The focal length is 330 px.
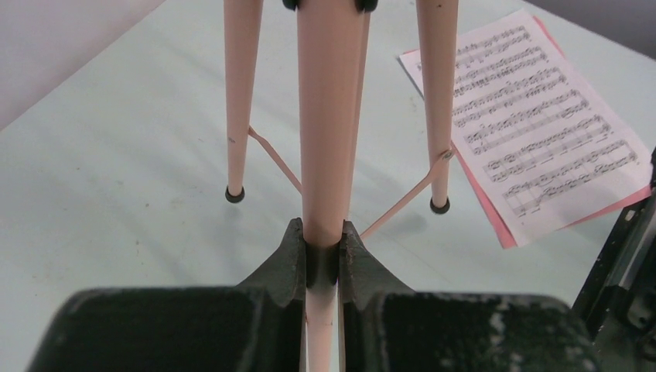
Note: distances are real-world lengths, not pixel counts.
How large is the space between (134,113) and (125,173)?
90mm

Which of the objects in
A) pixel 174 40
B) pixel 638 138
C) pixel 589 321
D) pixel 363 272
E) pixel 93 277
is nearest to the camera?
pixel 363 272

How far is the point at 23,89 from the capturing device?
45.4cm

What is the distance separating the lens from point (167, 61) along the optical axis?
1.603ft

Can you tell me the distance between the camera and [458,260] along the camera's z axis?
1.223 feet

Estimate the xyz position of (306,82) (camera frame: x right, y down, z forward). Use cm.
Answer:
(-0.6, -2.5, 8.0)

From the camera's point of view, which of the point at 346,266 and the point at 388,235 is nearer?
the point at 346,266

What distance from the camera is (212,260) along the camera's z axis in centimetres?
38.4

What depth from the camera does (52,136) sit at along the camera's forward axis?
451 millimetres

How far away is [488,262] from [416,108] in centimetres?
21.1

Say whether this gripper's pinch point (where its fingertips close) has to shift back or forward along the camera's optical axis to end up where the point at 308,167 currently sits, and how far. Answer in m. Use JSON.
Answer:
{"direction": "back", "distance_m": 0.053}

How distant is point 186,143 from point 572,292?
19.37 inches

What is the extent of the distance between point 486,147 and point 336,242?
1.207ft

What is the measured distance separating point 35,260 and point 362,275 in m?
0.47

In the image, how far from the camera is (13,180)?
0.43 meters

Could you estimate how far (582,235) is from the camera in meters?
0.38

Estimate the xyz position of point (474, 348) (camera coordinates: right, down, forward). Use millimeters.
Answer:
(13, 15, 31)

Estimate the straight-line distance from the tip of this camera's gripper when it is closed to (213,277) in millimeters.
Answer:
276

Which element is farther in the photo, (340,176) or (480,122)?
(480,122)

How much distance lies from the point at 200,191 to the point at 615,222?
0.49 meters

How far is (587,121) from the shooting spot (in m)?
0.43

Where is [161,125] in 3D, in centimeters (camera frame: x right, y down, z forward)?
(-23.0, -8.3, 45.1)

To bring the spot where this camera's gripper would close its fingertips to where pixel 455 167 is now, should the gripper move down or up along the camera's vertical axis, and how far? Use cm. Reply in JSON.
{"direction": "up", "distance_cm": 4.2}

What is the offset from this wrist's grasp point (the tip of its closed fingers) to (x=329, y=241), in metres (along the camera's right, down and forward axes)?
(0.001, 0.000, -0.036)

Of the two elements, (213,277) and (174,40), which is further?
(174,40)

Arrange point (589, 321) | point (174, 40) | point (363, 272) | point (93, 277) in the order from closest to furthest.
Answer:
point (363, 272) < point (589, 321) < point (93, 277) < point (174, 40)

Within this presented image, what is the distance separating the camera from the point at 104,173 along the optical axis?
429 mm
